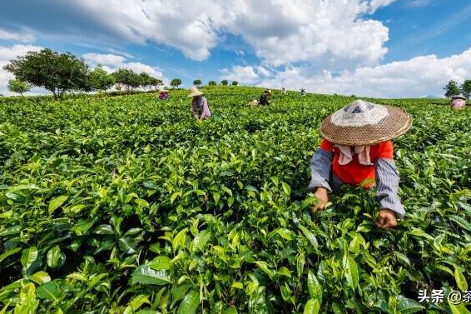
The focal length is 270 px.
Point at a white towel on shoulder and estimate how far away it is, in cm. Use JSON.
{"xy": [355, 151], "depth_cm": 144.4}
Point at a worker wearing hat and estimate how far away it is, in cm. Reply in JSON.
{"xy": [361, 155], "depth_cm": 142.2}
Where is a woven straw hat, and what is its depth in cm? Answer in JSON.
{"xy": [364, 124], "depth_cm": 132.3}
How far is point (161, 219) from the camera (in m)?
1.226
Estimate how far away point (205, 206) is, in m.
1.393
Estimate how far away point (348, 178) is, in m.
1.546
